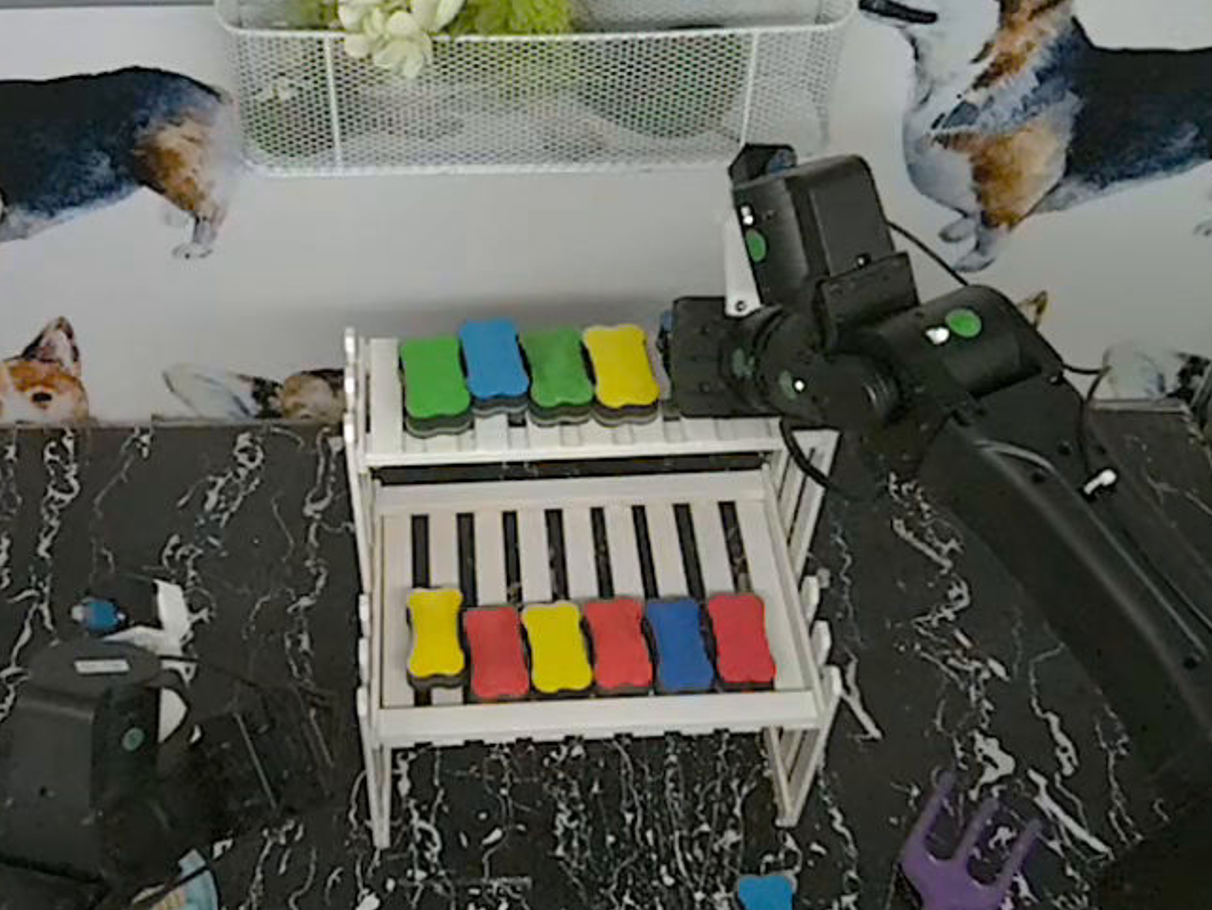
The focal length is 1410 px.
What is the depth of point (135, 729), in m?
0.625
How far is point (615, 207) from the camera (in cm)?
111.7
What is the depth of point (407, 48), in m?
0.835
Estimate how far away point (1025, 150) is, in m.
1.094
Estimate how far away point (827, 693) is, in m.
0.875
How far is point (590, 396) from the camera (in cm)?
83.7
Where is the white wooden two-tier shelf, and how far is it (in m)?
(543, 555), 0.978 m
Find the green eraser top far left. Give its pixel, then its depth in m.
(432, 385), 0.869 m
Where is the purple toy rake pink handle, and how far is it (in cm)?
(972, 876), 95.9 cm
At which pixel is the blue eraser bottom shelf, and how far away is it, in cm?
(681, 661), 89.6 cm
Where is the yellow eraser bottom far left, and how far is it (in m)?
(433, 613), 0.932 m
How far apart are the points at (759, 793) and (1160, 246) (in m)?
0.564
